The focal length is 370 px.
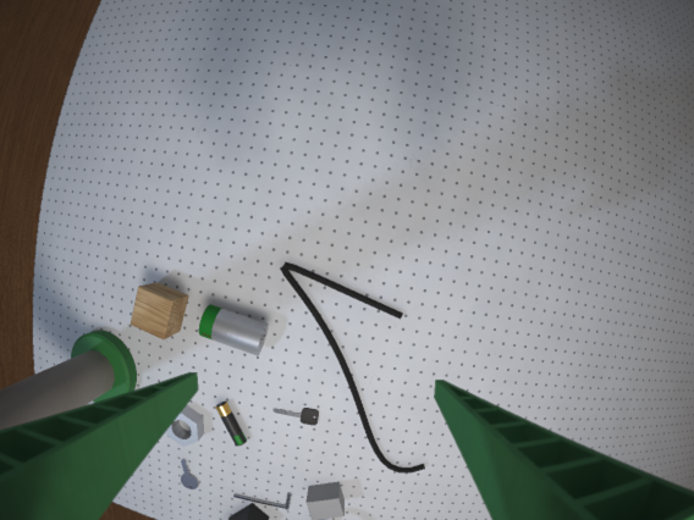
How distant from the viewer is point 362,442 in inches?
14.41

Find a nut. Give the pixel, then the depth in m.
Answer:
(185, 433), 0.358 m

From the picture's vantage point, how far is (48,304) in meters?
0.360

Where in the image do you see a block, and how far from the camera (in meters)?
(159, 310), 0.319 meters

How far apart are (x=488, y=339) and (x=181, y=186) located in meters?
0.356

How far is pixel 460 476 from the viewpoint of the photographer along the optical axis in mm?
368

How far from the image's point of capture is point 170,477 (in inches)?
14.52

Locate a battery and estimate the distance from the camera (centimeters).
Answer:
[232, 330], 32.8 centimeters

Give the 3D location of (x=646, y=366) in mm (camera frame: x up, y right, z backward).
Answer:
(-138, 395, -364)

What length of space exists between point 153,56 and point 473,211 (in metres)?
0.399

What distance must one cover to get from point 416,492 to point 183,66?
0.553m

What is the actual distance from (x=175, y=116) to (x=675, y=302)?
2.161 ft

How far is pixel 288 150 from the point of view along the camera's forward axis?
35.4 centimetres

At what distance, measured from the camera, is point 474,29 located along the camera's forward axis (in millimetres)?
348

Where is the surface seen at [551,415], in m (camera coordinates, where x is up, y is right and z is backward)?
(-0.182, 0.241, -0.366)

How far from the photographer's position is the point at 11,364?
128.8cm

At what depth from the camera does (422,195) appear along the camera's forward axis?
1.168 ft

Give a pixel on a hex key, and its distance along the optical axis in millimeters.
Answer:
[265, 502], 366 millimeters
